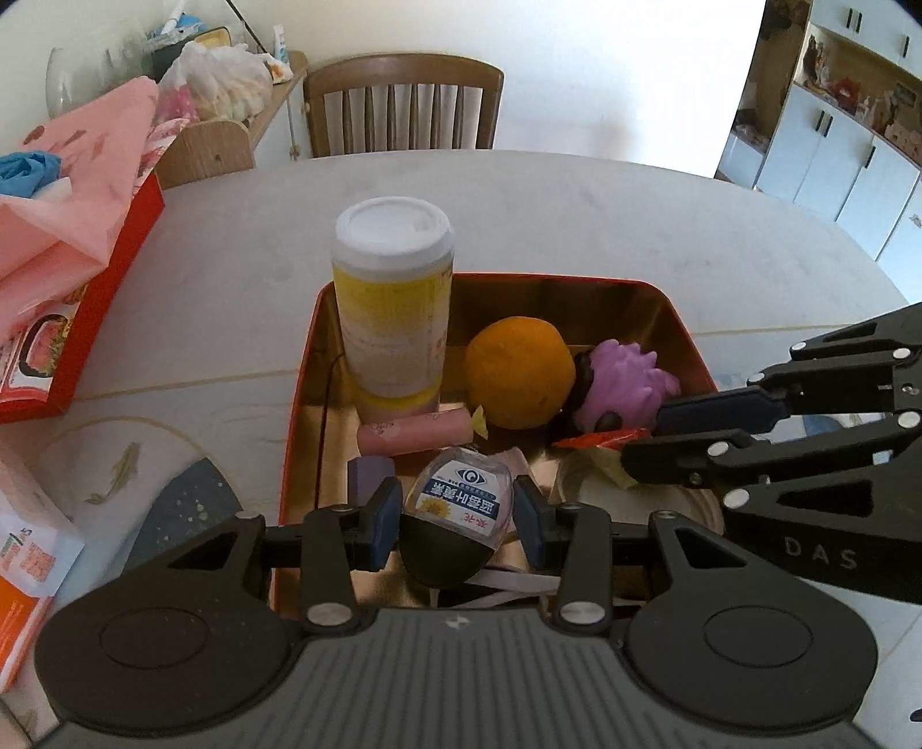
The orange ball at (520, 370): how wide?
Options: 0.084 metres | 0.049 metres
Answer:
0.049 metres
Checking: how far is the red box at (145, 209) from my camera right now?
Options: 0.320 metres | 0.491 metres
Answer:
0.320 metres
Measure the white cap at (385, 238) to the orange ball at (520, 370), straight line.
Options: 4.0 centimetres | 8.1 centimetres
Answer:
8.1 centimetres
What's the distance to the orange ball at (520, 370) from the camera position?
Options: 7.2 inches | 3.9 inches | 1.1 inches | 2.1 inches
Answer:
7.2 inches
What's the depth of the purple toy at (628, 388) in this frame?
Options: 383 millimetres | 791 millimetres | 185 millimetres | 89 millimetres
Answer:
185 millimetres
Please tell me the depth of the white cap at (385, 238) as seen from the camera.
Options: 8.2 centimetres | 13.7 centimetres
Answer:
13.7 centimetres
